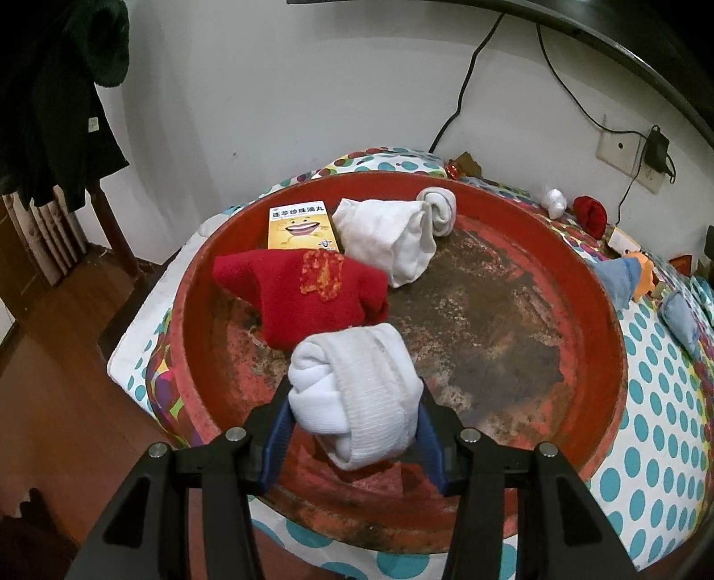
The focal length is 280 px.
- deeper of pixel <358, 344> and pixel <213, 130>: Pixel <213, 130>
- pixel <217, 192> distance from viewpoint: 65 cm
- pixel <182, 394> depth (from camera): 10 cm
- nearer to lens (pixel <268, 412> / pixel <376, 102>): Pixel <268, 412>
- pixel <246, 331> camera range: 18 cm
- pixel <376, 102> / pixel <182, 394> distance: 49 cm
